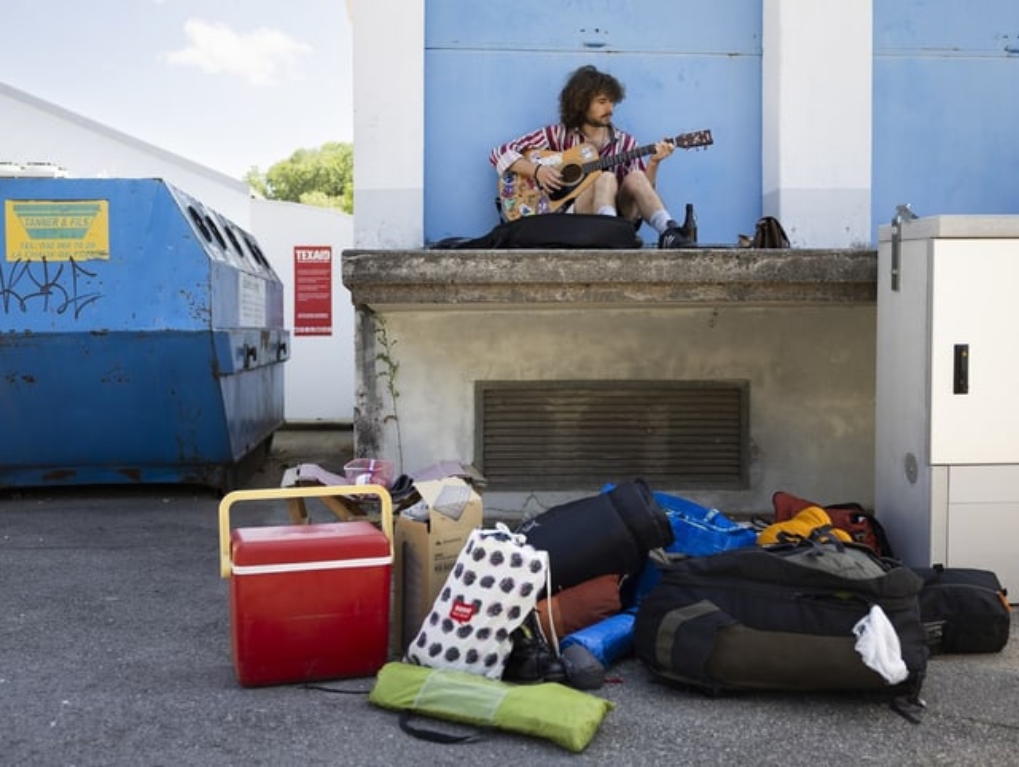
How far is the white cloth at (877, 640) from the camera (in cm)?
342.0
